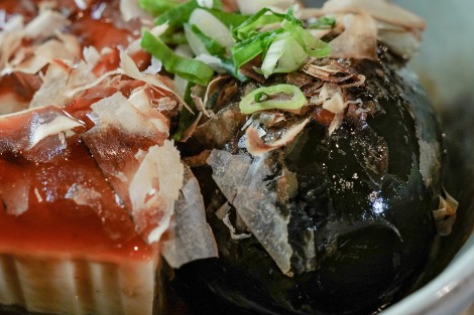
Q1. Planning a pinch grasp: is the dark green century egg narrower than the 0.8 inches finger gap?
A1. no

Q2. How far does the dark green century egg lie from the point of view of this shot?
A2. 6.8 inches

